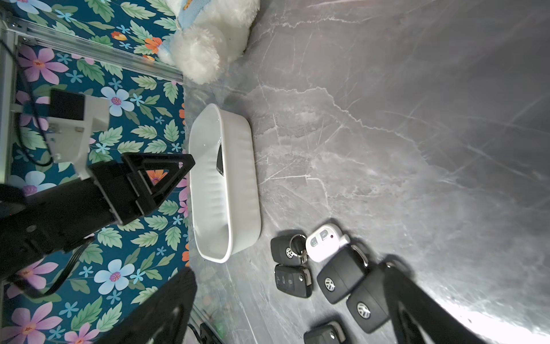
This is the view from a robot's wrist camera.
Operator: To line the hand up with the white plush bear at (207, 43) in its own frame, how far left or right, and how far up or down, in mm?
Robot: left 99 millimetres and up 111 millimetres
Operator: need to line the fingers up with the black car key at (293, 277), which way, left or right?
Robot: right
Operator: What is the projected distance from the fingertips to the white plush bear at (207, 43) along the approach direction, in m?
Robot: about 0.227 metres
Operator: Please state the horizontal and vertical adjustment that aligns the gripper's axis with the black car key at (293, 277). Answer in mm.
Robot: right 14 millimetres and down 143 millimetres
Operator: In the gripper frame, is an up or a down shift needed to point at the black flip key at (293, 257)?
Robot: down
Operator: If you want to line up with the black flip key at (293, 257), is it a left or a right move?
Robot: right
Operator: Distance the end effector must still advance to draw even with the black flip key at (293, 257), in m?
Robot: about 0.114 metres
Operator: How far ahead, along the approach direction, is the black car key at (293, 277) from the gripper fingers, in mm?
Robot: about 103 millimetres
